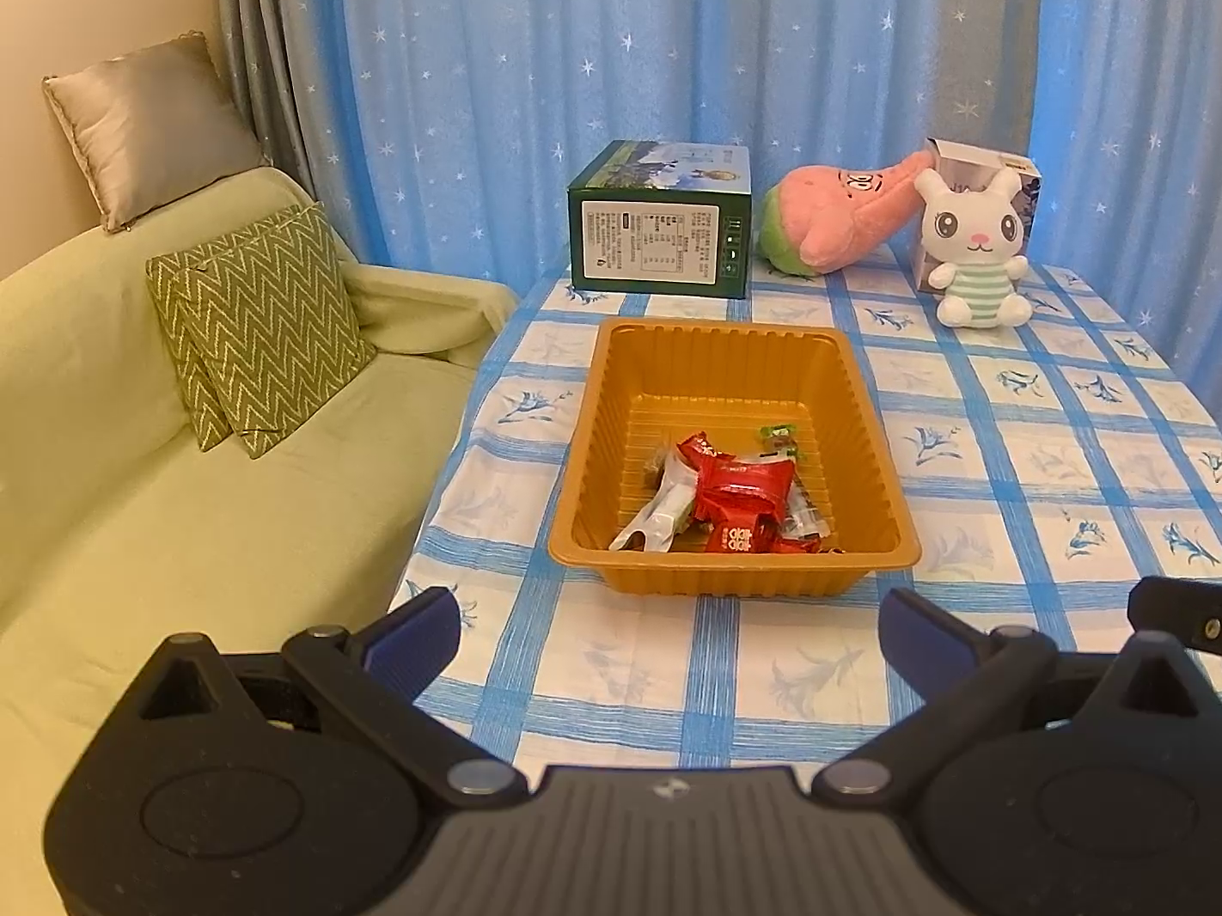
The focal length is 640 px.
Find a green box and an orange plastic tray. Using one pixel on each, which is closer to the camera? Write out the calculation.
Green box: at (656, 214), depth ≈ 67.0 cm
Orange plastic tray: at (661, 381), depth ≈ 56.5 cm
Compare the depths: 56.5 < 67.0
Closer to the camera: orange plastic tray
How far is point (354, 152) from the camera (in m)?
1.203
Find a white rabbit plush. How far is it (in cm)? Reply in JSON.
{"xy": [971, 233], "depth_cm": 62.7}
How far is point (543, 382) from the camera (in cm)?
58.3
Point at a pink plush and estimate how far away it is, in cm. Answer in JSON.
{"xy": [823, 217], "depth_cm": 70.8}
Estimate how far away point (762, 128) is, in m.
0.934
